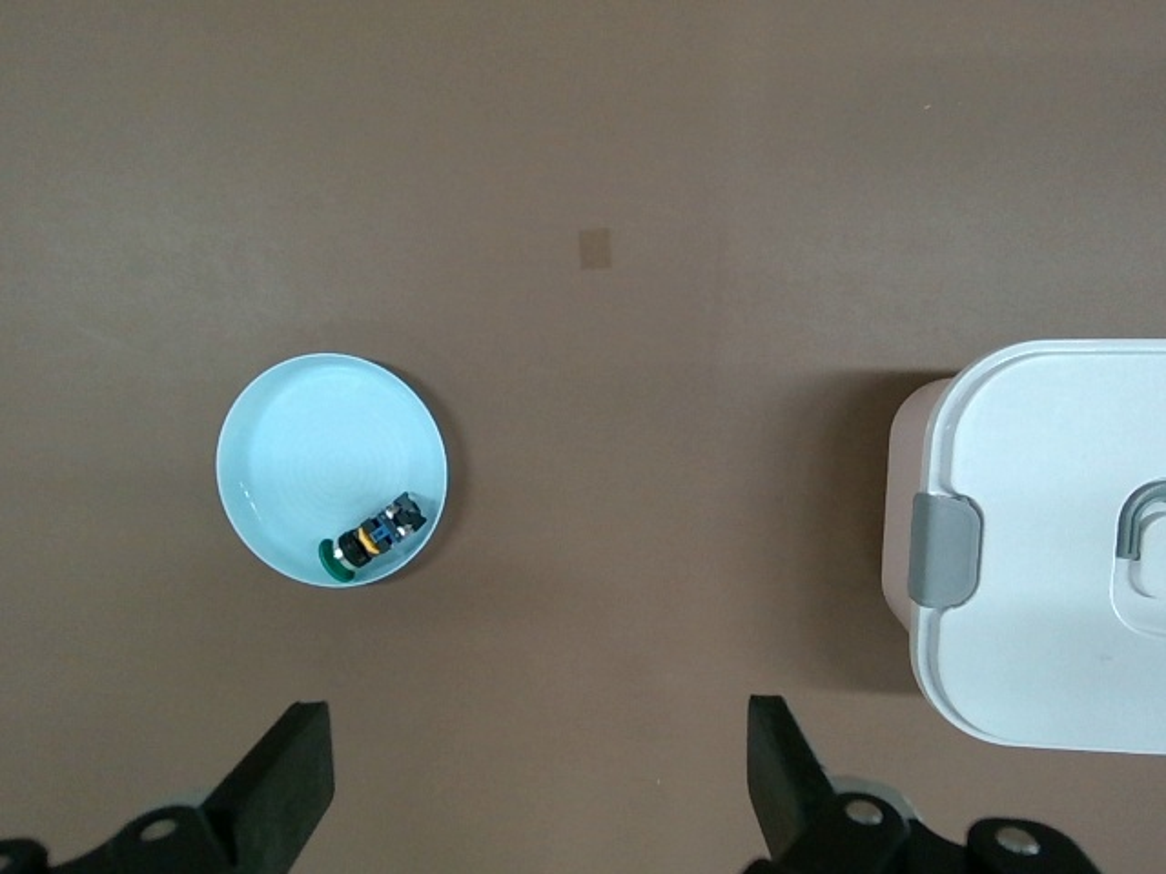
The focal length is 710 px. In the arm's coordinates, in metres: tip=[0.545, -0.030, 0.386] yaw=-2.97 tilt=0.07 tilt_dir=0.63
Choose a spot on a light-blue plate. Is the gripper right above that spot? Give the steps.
Light-blue plate: at (325, 437)
Where the gripper would land: (605, 466)
Gap right in the picture ~ -0.223 m
Gap up in the picture ~ 0.025 m
Picture right, in the arm's axes = (cos(yaw), sin(yaw)) = (cos(-2.97), sin(-2.97)) = (-0.985, -0.171)
Picture up, in the arm's axes = (-sin(yaw), cos(yaw)) = (0.171, -0.985)
Move = gap right * picture right + gap up * picture up = -0.223 * (-0.985, -0.171) + 0.025 * (0.171, -0.985) = (0.224, 0.014) m
Target = tip + move = (0.545, -0.030) + (0.224, 0.014) = (0.769, -0.016) m
Distance to move = sqrt(0.224**2 + 0.014**2) = 0.224 m
Lined up (within 0.02 m)? 0.224 >= 0.02, so no
